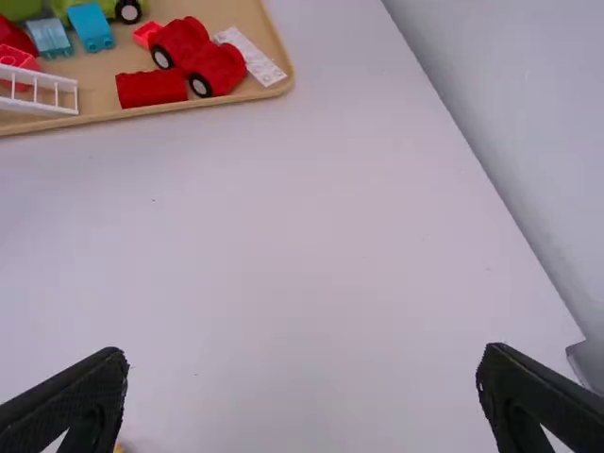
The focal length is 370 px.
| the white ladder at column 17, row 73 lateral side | Left |
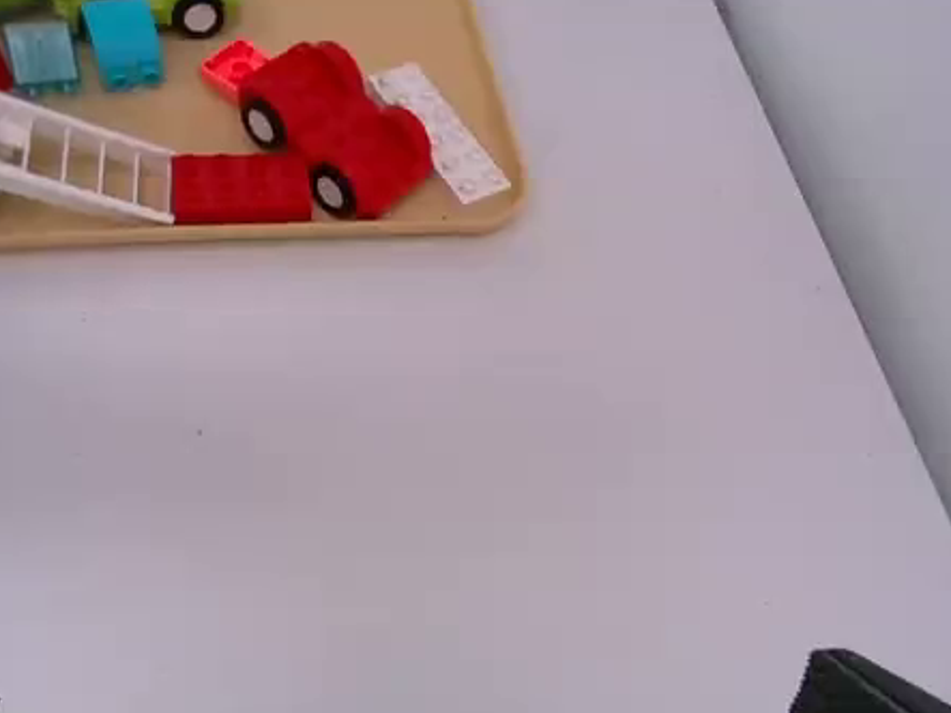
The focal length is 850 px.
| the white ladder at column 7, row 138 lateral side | Left |
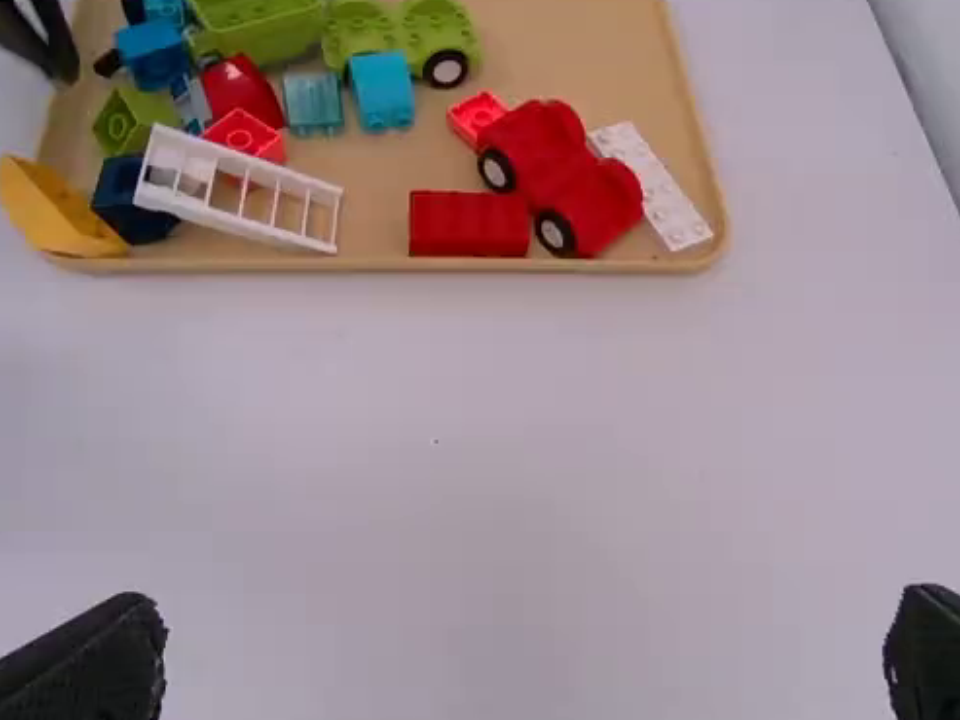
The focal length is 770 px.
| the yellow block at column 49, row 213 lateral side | Left |
